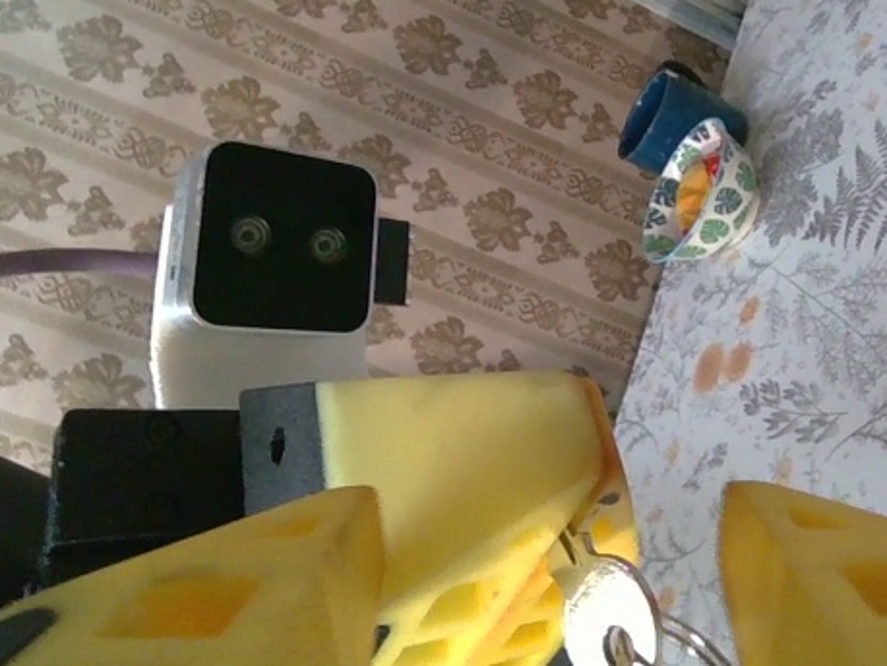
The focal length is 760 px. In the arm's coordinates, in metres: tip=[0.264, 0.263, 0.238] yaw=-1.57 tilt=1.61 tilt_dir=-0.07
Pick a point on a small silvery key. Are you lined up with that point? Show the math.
Small silvery key: at (618, 624)
Where the gripper would land if lowered vertically: (553, 523)
Error right in the image ≈ -0.007 m (measured parallel to the ground, though from here the point appears right of the landing spot)
Error up in the image ≈ -0.005 m
Image right, in the arm's axes = (cos(yaw), sin(yaw)) = (cos(-1.57), sin(-1.57)) = (0.001, -1.000)
Image up, in the arm's axes = (-sin(yaw), cos(yaw)) = (1.000, 0.001)
Move = error right × image right + error up × image up = -0.007 × (0.001, -1.000) + (-0.005) × (1.000, 0.001) = (-0.005, 0.007) m
Goal = tip + move = (0.264, 0.263) + (-0.005, 0.007) = (0.259, 0.270) m
Distance to move = √((-0.005)² + 0.007²) = 0.009 m
Lined up (within 0.02 m)? 0.009 < 0.02, so yes
